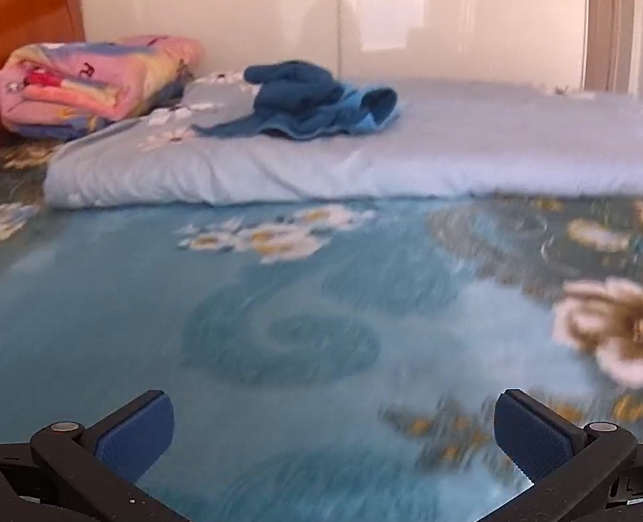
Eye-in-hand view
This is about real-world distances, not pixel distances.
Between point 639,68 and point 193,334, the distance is 372.6 cm.
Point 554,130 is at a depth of 76.3 cm.
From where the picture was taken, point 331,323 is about 39.3 cm away.
